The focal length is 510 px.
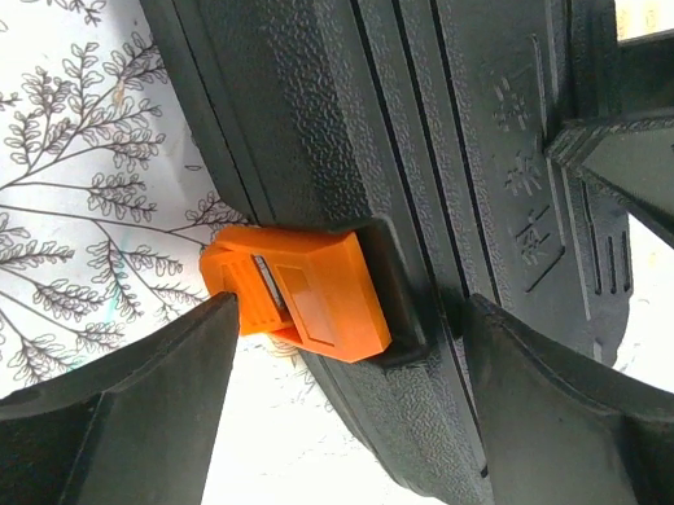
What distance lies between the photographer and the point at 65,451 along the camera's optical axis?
0.063 m

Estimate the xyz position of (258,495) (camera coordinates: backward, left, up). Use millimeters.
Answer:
(-199, 30, -94)

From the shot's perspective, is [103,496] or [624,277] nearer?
[103,496]

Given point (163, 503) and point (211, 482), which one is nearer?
point (163, 503)

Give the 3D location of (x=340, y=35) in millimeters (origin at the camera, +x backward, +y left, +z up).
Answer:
(-103, -1, 45)

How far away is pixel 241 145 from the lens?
0.418 ft

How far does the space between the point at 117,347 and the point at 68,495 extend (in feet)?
0.304

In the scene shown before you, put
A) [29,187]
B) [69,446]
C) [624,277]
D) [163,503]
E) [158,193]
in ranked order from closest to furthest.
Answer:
[69,446] < [163,503] < [29,187] < [158,193] < [624,277]

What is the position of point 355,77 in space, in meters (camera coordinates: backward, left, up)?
(-0.108, -0.004, 0.038)

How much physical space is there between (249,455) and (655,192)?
0.549ft

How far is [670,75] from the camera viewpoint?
18.3cm

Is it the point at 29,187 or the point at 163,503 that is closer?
the point at 163,503

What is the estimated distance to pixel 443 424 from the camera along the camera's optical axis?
5.88 inches

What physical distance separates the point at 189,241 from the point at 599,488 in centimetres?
12.9

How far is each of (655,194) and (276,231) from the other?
0.117m

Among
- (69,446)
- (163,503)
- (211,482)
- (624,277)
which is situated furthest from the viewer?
(624,277)

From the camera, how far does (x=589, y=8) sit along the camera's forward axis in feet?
0.503

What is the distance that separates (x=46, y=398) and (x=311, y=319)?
0.068 metres

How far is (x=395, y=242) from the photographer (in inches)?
4.83

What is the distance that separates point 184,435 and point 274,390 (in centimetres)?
8.8

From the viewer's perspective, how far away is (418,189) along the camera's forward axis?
12.4 centimetres

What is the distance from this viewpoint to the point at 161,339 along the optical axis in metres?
0.106

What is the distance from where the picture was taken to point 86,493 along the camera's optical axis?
68 millimetres
